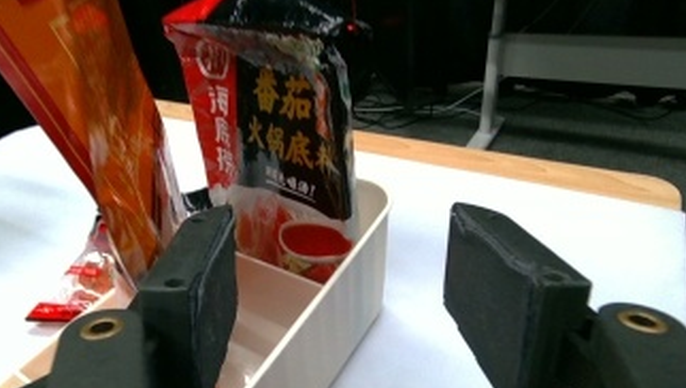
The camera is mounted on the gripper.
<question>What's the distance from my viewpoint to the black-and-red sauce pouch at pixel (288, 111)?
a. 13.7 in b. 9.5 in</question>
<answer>b</answer>
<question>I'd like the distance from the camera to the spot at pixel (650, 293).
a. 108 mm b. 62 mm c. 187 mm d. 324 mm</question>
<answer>d</answer>
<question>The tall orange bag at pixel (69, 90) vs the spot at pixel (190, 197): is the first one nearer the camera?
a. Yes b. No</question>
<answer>a</answer>
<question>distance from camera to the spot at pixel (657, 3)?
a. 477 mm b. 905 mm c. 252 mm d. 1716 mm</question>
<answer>d</answer>
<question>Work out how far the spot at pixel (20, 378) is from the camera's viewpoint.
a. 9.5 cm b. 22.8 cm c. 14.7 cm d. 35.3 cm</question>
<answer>b</answer>
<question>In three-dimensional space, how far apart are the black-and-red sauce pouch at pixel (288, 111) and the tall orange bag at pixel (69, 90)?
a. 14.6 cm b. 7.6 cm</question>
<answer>a</answer>
